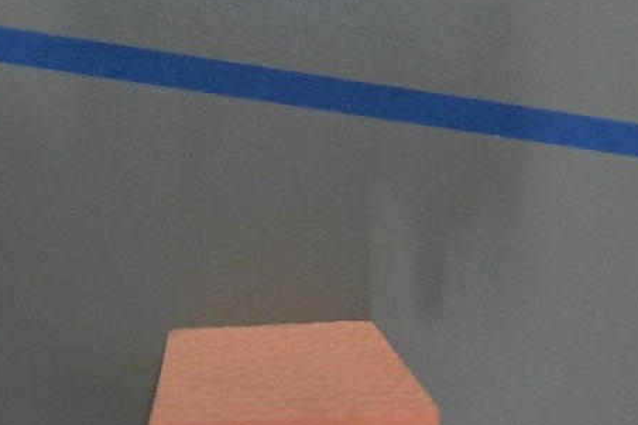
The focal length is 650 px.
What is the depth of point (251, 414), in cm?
13.8
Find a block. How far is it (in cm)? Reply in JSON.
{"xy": [281, 404], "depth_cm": 14.2}
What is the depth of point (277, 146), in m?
0.19
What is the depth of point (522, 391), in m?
0.20
